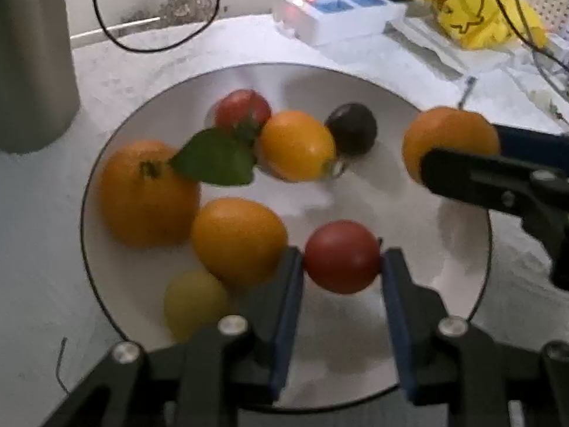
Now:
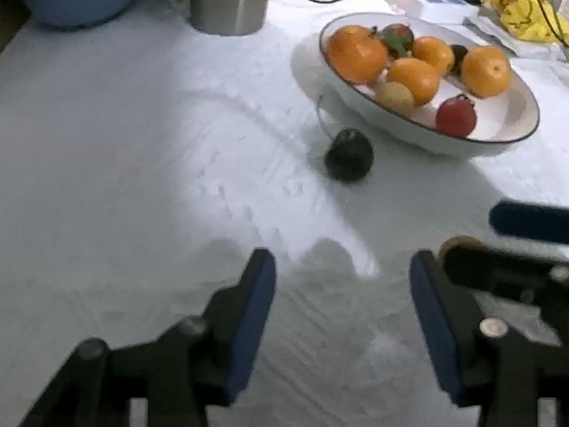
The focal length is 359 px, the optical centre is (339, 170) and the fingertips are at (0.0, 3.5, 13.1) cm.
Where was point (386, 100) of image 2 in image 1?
[170, 311]
